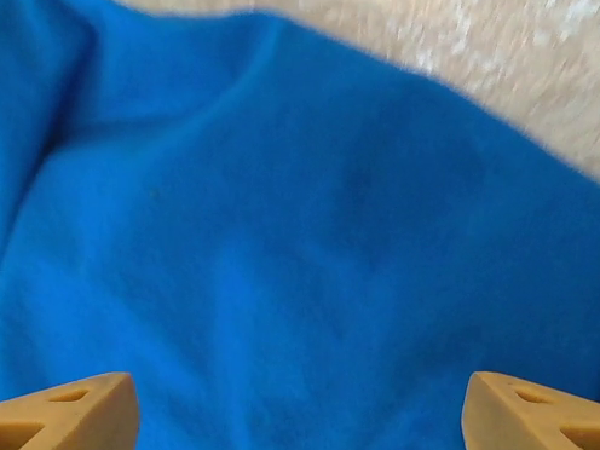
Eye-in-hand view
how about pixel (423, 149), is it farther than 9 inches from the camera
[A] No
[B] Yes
[A] No
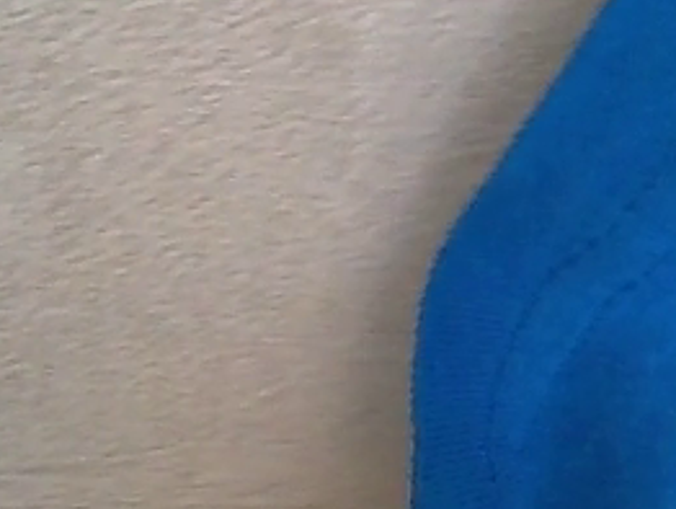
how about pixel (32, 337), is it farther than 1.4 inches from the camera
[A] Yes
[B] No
[A] Yes
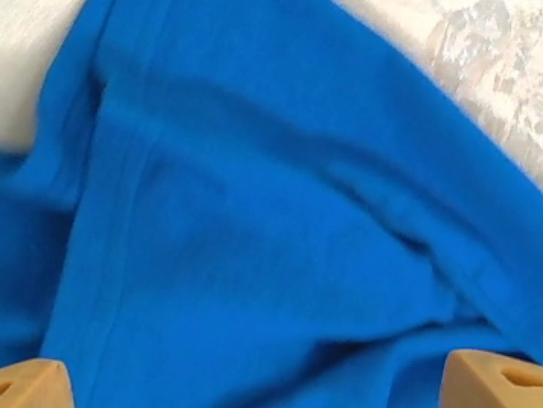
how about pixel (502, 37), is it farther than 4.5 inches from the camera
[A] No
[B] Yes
[B] Yes
